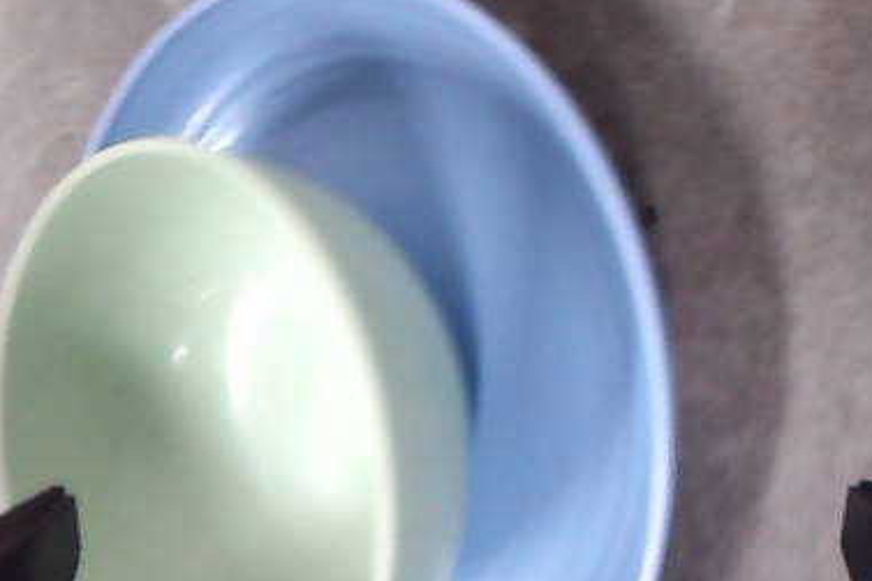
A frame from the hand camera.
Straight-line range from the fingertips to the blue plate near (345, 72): 0.162 meters.
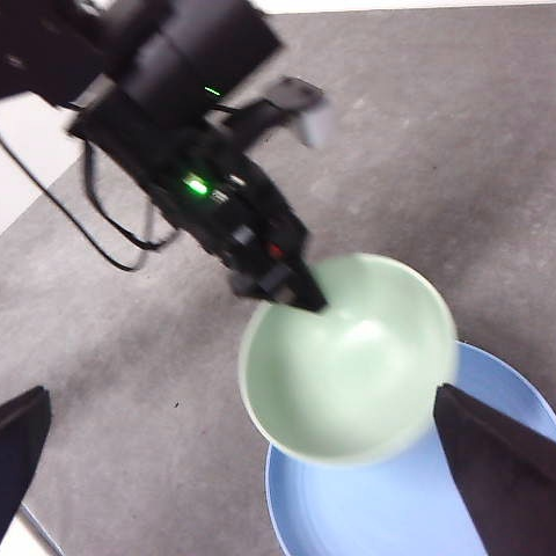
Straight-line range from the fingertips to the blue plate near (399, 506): 0.290 meters.
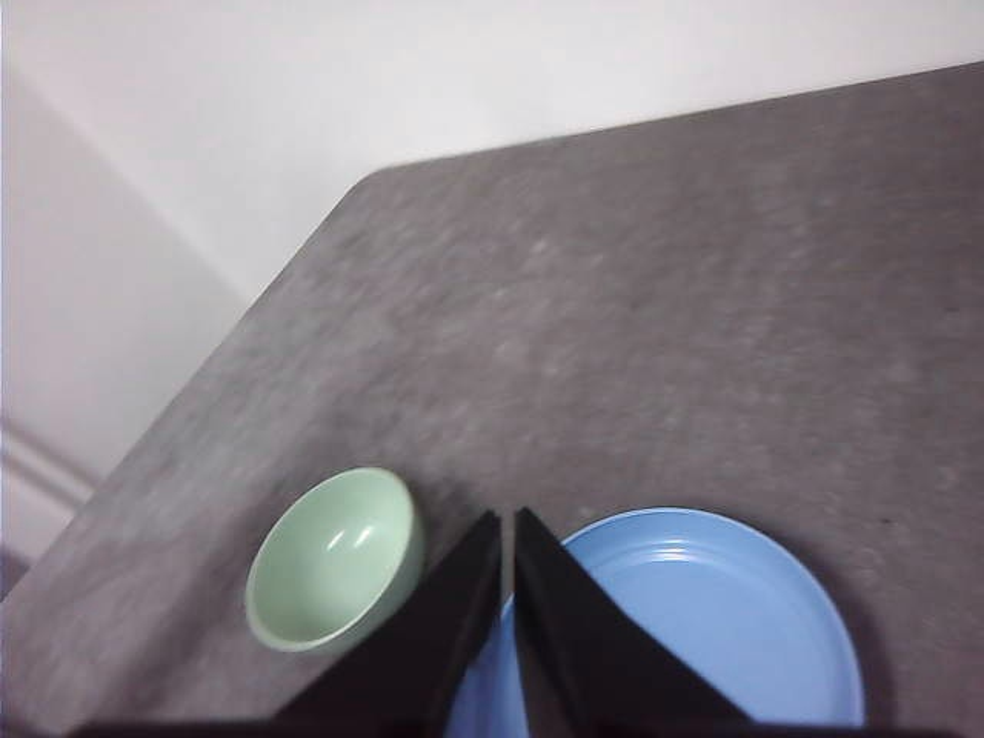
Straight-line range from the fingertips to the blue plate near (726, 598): 0.316 meters.
